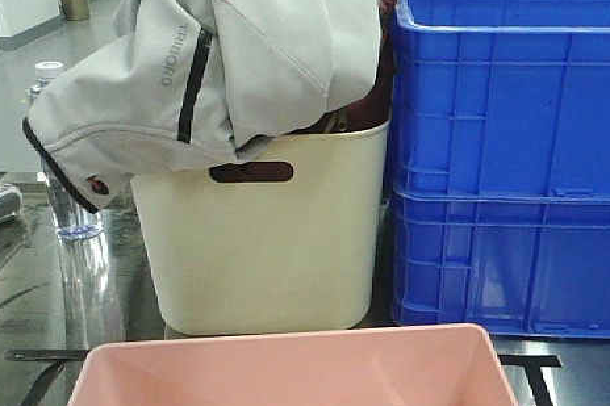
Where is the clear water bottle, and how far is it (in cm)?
(76, 221), 86.5 cm
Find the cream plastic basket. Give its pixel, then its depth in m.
(283, 237), 0.626 m
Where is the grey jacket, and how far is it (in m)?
(237, 26), 0.459 m
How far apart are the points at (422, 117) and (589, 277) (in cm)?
24.5
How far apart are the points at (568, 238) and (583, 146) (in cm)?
9.7
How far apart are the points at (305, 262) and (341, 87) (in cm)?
20.0
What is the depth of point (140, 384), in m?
0.54
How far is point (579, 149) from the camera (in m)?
0.60
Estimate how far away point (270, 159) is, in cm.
59.1
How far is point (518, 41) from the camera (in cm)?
55.6
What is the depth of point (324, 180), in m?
0.60
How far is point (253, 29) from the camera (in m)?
0.46
